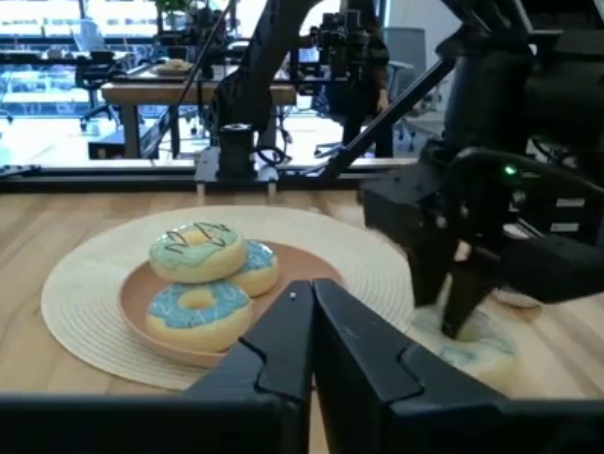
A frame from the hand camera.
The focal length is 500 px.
Judging by the image, how wide do you think the cream donut at pixel x=197, y=253 is (centimetres)? Leave out the unit.

8.0

For this image, determine the depth of the pale donut at pixel x=257, y=276. I need it in centimetres. Leave out the unit.

43.9

